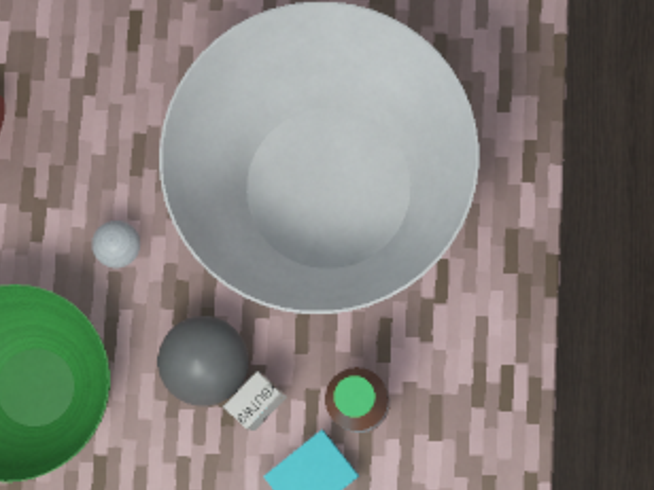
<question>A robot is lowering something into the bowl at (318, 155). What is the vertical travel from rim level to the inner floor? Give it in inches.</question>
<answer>4.9 inches</answer>
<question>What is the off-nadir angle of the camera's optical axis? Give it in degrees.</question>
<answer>10 degrees</answer>
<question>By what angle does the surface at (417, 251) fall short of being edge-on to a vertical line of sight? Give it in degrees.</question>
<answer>22 degrees</answer>
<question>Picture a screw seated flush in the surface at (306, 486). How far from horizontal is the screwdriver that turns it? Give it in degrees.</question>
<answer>90 degrees</answer>
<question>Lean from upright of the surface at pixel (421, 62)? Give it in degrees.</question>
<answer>19 degrees</answer>
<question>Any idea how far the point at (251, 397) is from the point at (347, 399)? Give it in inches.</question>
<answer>3.9 inches</answer>
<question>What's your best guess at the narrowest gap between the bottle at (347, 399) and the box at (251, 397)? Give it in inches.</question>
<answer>1.4 inches</answer>
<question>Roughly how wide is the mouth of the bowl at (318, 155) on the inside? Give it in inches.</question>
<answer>9.4 inches</answer>
